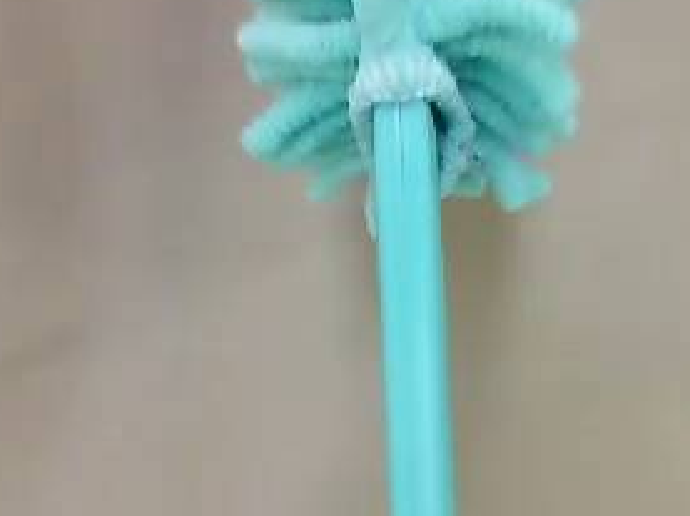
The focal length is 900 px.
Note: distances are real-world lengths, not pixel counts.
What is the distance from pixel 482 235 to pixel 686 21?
0.141 meters

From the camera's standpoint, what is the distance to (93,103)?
40.7 centimetres

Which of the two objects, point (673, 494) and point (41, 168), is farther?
point (41, 168)

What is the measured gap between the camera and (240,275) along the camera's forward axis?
392 mm

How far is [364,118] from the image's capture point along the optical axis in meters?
0.136

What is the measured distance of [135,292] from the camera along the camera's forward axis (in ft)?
1.295

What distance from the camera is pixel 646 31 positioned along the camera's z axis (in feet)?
1.280

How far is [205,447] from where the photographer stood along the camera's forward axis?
1.260 feet

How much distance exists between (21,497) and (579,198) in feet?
0.932

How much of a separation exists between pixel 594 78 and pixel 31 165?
25.9 centimetres

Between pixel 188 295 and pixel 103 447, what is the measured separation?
7.8cm

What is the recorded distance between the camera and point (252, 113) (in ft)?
1.311

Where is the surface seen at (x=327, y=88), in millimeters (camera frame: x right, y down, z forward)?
(-3, -28, 150)

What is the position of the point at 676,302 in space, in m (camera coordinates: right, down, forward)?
(0.143, 0.017, 0.375)

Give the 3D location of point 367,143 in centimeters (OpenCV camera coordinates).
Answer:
(0.3, -1.8, 13.8)

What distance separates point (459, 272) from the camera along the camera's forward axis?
38.4 centimetres

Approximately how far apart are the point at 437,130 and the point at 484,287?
248mm

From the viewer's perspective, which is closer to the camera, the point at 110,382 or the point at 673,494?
the point at 673,494

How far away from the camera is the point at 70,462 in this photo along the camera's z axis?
0.388 metres

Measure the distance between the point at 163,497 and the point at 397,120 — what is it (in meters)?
0.294
